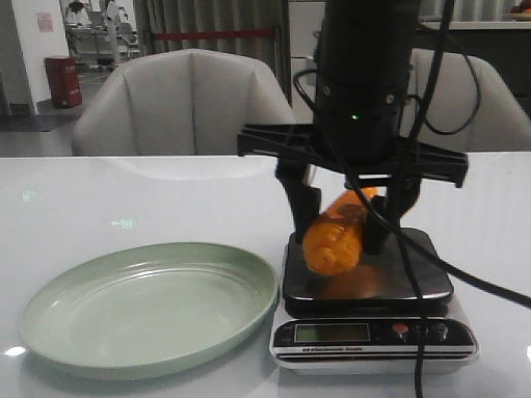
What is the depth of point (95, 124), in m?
1.102
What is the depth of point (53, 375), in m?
0.373
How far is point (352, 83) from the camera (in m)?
0.306
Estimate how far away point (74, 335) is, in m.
0.406
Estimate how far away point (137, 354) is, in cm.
38.2
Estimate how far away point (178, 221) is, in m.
0.657
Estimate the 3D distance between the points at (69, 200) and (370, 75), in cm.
60.3
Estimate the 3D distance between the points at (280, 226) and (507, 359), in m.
0.345
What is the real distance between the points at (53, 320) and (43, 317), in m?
0.008
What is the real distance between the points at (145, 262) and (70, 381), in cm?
15.6
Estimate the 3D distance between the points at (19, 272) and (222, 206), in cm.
26.8
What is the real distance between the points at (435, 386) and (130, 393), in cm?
21.4
